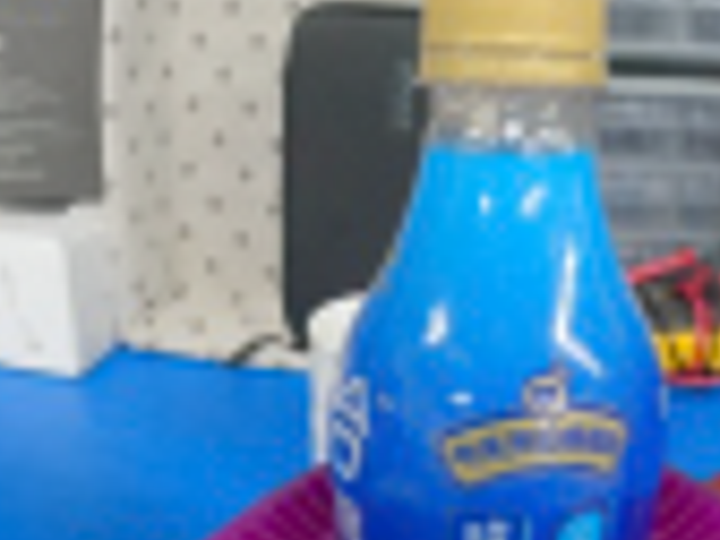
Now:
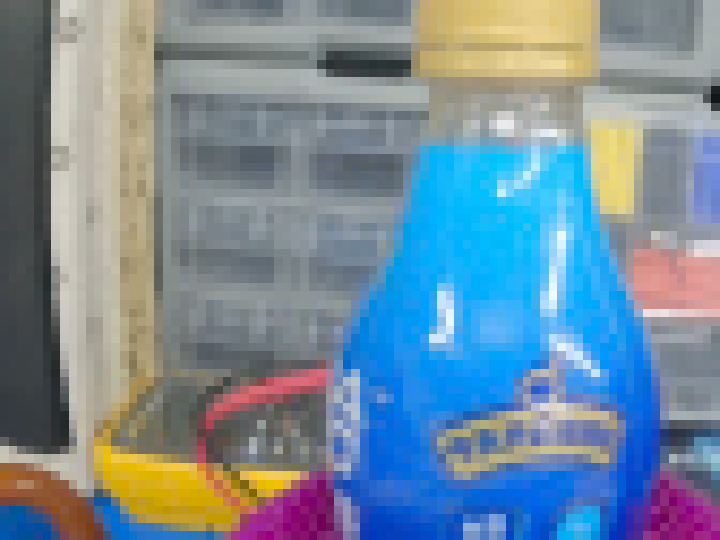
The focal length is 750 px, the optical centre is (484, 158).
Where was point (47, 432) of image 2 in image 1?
hidden
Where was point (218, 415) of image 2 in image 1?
hidden
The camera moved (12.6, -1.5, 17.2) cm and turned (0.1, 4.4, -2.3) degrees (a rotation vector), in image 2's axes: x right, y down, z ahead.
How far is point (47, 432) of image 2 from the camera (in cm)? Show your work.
Match in image 1: hidden, so can't triangulate
Estimated depth ≈ 28.2 cm
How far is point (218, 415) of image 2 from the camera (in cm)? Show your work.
Match in image 1: hidden, so can't triangulate
Estimated depth ≈ 29.5 cm
